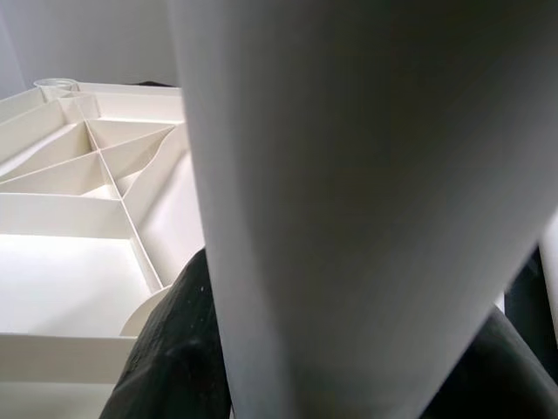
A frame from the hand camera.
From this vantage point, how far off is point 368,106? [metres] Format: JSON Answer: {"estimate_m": 0.043}
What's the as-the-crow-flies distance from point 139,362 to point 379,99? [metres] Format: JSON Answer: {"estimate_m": 0.054}
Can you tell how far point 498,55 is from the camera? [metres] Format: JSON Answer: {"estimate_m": 0.040}
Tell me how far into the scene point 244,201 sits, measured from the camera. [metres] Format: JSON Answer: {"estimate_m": 0.055}
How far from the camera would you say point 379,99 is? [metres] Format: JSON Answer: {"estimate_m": 0.043}
